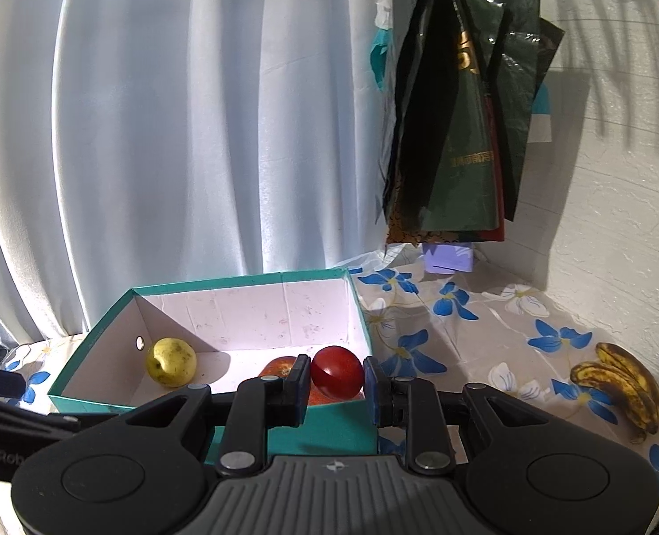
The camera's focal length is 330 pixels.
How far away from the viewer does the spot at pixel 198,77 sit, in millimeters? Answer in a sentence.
The distance from the camera to the spot at pixel 198,77 is 413 millimeters.

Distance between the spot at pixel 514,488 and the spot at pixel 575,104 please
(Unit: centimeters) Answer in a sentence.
As the crow flies, the spot at pixel 514,488 to the spot at pixel 575,104 is 51.5 centimeters.

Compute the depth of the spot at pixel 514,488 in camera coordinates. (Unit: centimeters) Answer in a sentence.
The z-distance from the camera to the spot at pixel 514,488 is 4.1 centimeters.

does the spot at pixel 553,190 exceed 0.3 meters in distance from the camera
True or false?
true

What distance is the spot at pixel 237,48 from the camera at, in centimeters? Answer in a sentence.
The spot at pixel 237,48 appears at a camera distance of 41.7 centimeters.

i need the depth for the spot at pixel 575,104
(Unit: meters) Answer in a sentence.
In camera coordinates, the spot at pixel 575,104 has a depth of 0.335 meters.

